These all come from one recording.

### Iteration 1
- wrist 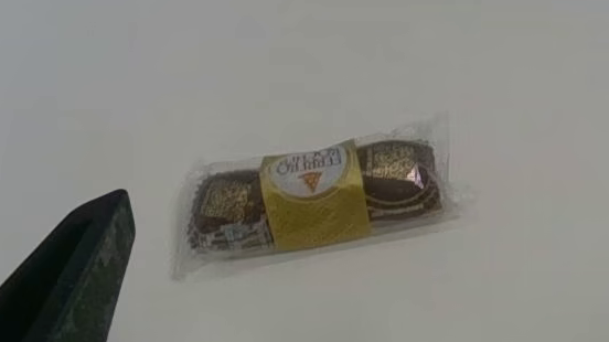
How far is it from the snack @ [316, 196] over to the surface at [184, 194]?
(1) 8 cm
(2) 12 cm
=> 1
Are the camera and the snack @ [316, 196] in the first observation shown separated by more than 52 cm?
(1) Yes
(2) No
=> 2

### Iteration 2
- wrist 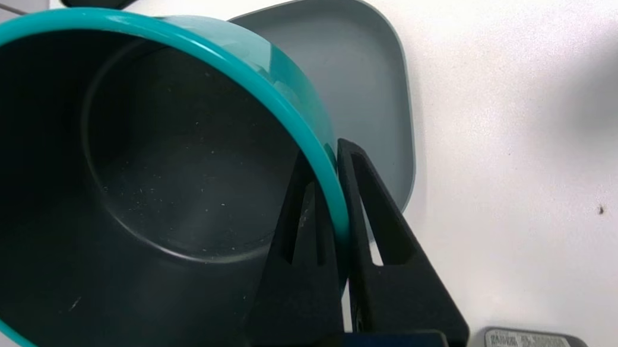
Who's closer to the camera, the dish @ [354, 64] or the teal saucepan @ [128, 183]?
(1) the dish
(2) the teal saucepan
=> 2

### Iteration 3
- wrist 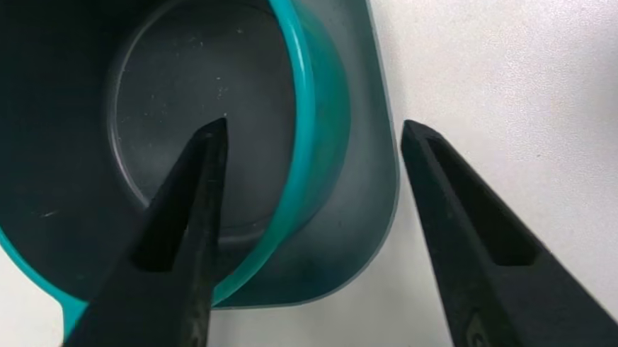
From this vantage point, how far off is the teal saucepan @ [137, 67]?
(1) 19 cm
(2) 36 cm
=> 1

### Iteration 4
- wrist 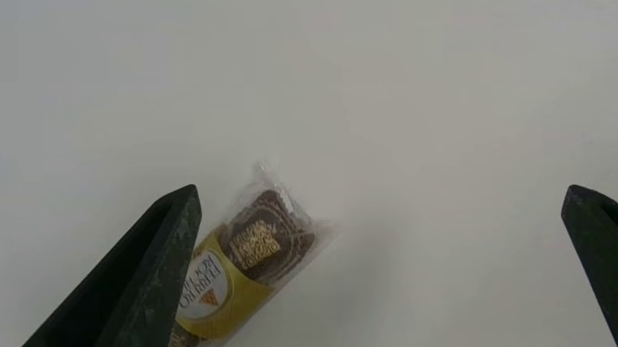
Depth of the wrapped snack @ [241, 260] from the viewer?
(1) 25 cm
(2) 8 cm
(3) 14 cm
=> 1
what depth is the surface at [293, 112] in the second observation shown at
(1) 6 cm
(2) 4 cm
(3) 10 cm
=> 1
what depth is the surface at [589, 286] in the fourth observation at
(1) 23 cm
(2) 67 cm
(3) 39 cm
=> 1
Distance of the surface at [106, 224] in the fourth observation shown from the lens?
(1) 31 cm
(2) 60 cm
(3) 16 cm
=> 1
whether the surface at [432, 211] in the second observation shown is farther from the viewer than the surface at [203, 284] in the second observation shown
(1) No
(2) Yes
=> 2
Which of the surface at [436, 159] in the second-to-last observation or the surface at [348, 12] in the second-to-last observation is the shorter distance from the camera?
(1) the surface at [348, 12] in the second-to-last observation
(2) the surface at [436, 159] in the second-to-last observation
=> 2
